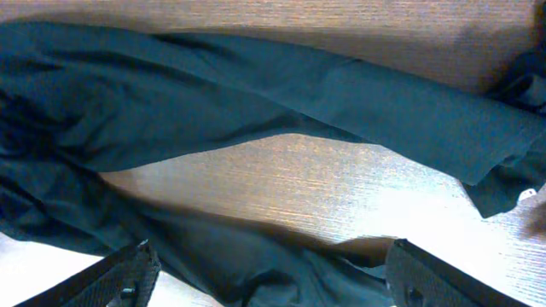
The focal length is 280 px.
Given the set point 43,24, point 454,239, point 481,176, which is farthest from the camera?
point 43,24

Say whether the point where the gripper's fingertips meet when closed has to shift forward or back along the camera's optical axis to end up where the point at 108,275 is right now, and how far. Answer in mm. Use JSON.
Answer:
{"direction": "back", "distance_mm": 25}

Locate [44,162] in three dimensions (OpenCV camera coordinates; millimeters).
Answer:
(-257, 11, 312)

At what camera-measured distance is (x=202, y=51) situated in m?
0.264

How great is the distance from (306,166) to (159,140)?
0.520 ft

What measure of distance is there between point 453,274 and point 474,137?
0.568 ft

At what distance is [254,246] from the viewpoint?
300mm

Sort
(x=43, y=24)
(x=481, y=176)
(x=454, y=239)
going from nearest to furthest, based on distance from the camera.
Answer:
(x=481, y=176)
(x=454, y=239)
(x=43, y=24)

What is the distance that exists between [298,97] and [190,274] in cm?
22.0

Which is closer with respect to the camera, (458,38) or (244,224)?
(458,38)

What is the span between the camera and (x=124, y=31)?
0.276 m

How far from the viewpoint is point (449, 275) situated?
66 mm

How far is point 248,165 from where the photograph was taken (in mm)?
285

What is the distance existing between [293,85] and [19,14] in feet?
1.038

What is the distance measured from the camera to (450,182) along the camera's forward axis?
0.810ft

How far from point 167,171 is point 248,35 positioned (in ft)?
0.552

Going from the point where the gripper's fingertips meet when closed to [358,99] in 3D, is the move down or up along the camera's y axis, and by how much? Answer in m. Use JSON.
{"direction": "up", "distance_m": 0.079}

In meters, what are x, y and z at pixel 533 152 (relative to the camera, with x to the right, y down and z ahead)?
(0.195, 0.000, 0.203)

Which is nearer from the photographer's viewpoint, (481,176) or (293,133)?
(481,176)

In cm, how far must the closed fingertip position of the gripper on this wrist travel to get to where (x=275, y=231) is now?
20.5

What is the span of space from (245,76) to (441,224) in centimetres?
23.1

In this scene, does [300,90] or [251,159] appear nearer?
[300,90]

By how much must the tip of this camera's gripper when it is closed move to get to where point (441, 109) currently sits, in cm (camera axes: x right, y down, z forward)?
(12.7, -6.7, 10.8)

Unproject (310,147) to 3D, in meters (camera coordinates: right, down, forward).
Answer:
(0.038, -0.005, 0.267)

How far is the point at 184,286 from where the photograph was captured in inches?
13.25

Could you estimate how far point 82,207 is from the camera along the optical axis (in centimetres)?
31.0

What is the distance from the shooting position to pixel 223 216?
0.304 m
